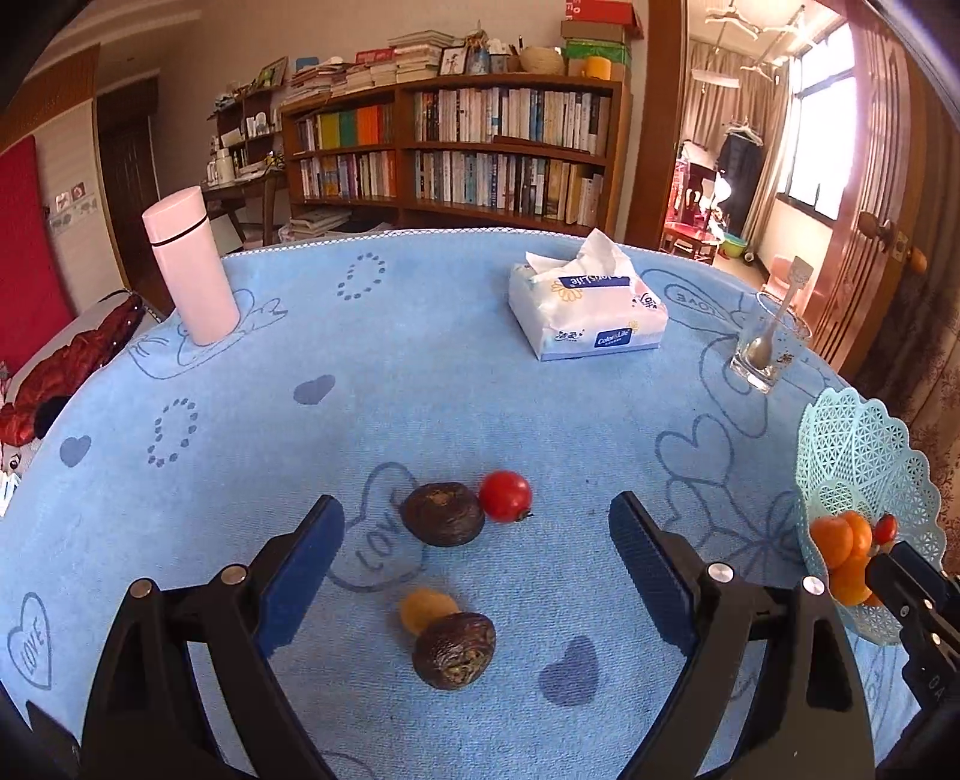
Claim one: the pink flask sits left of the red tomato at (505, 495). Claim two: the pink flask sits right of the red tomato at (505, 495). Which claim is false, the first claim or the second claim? The second claim
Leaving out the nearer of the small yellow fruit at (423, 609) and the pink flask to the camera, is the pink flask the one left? Yes
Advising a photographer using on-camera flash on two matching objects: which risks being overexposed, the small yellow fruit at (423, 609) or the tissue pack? The small yellow fruit
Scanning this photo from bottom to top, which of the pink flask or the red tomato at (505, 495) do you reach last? The pink flask
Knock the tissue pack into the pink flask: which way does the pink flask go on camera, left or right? Left
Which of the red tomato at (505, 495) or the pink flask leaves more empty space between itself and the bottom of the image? The pink flask
